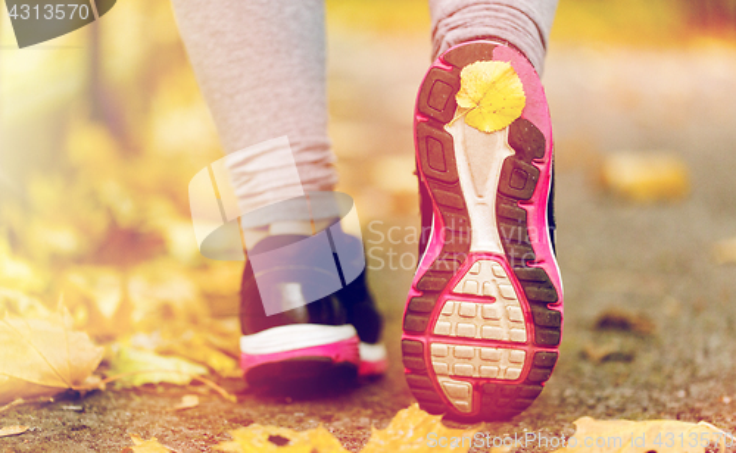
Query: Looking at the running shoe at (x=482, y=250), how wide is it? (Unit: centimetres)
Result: 8.4 cm
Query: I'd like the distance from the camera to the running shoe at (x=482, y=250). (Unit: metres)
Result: 0.548 m
